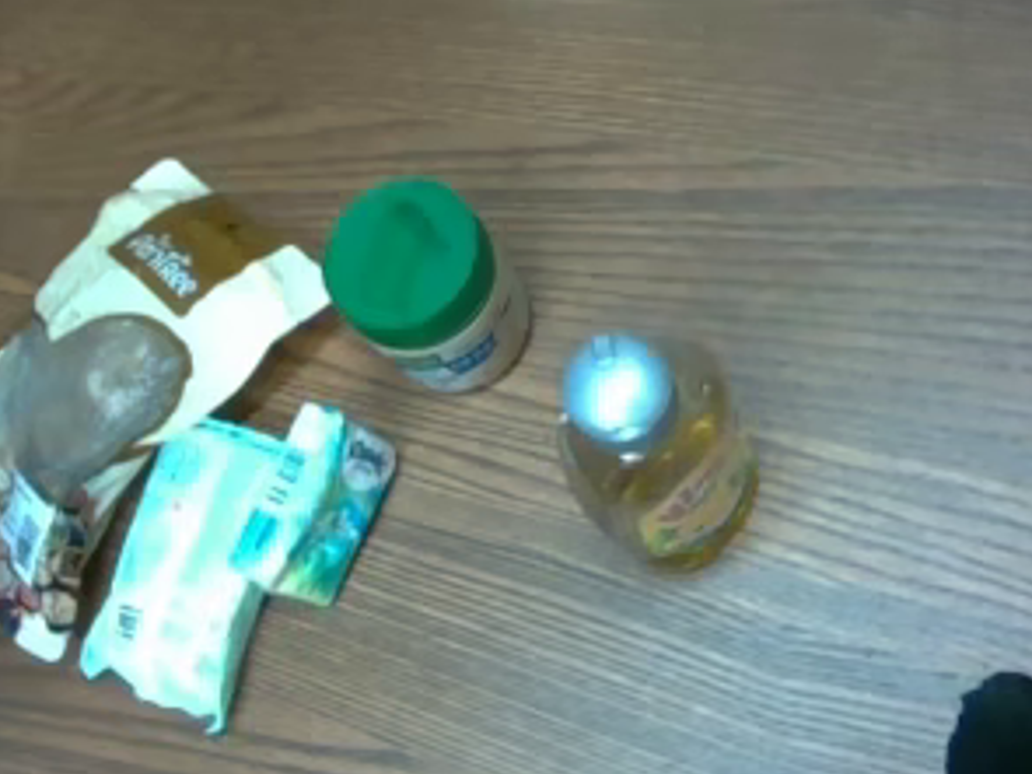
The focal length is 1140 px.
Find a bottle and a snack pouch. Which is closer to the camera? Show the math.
Bottle: at (659, 460), depth ≈ 33.2 cm
Snack pouch: at (180, 292), depth ≈ 53.3 cm
Compare the depths: 33.2 < 53.3
Closer: bottle
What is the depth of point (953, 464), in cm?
42.6
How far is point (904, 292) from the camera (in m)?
0.456
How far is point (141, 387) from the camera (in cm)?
52.3
